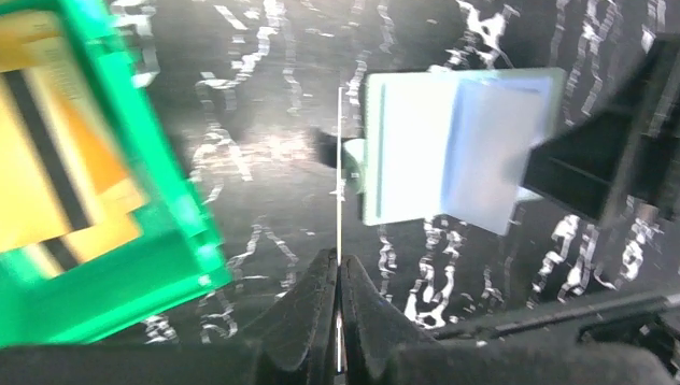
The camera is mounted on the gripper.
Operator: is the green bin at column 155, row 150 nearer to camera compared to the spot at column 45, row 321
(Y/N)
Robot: Y
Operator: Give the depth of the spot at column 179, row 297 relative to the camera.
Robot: That's 25.8 cm.
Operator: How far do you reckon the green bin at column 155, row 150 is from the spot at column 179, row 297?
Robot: About 10.2 cm apart.
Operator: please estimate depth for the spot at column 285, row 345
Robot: It's 7.6 cm away.
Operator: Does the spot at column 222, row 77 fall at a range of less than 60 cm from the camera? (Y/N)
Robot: Y
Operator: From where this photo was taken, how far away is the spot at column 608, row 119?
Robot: It's roughly 25.4 cm from the lens.
